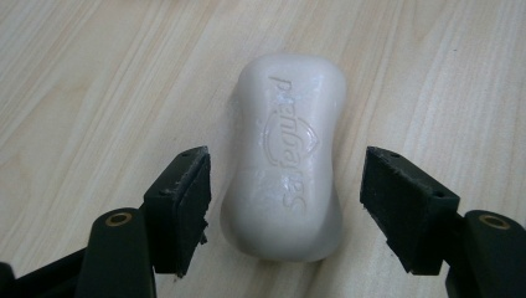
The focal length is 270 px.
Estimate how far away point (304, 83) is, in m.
0.115
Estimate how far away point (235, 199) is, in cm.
10.7
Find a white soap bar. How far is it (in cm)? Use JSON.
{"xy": [285, 154], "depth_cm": 10.7}
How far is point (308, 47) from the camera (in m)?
0.154
